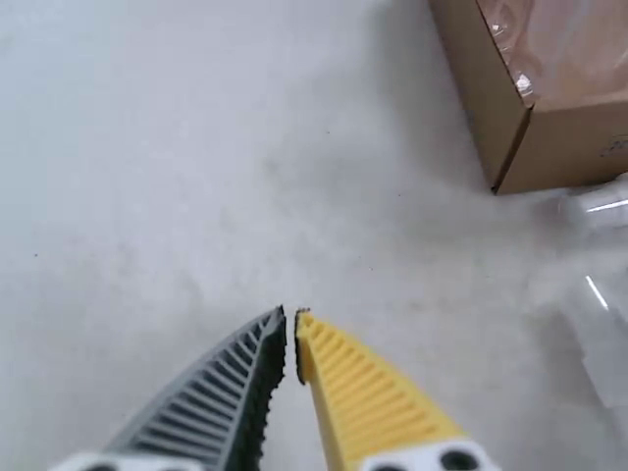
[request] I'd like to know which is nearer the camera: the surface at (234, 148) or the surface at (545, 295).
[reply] the surface at (545, 295)
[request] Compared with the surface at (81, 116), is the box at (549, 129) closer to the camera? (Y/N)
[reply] Y
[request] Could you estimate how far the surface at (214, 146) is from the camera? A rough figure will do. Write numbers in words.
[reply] twenty-four centimetres
